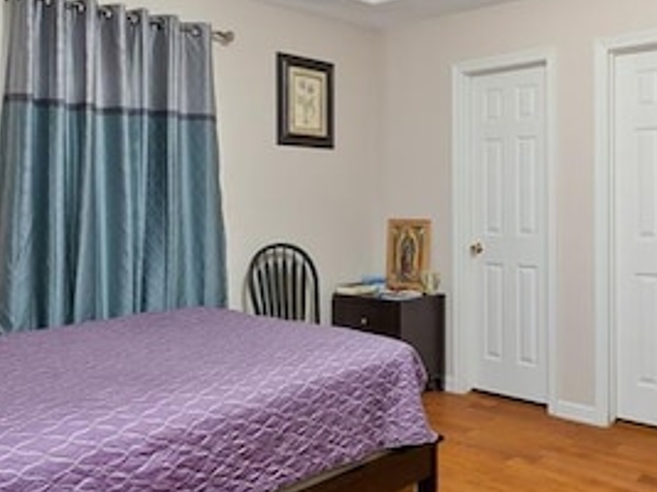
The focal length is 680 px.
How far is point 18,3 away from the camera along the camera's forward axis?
10.5 ft

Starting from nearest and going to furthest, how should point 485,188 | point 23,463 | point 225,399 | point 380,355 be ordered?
1. point 23,463
2. point 225,399
3. point 380,355
4. point 485,188

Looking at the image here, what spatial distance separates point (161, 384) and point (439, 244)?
260cm

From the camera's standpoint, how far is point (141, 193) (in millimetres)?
3541

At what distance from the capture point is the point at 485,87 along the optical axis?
4181 millimetres

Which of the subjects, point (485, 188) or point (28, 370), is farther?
point (485, 188)

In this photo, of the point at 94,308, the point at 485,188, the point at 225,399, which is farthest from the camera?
the point at 485,188

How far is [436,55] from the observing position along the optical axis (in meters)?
4.37

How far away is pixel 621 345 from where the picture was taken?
363 centimetres

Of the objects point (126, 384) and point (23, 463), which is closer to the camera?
point (23, 463)

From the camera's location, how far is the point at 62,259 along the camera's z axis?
3.31 m

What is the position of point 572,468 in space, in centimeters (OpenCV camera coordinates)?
(115, 104, 308)

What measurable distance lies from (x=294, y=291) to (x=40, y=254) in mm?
1504

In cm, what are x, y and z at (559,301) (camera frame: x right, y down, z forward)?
(136, 32, 379)

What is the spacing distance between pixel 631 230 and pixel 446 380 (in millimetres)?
1612

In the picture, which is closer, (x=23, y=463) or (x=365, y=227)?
(x=23, y=463)

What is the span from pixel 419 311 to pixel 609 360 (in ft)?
3.87

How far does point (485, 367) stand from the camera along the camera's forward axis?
14.2ft

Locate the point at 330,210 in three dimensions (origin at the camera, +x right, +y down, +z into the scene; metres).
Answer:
(0.05, -0.24, 4.54)

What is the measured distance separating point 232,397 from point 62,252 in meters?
1.52

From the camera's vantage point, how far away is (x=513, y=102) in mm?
4034

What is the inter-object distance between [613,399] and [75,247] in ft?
9.51

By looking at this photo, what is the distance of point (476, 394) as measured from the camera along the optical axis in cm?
437
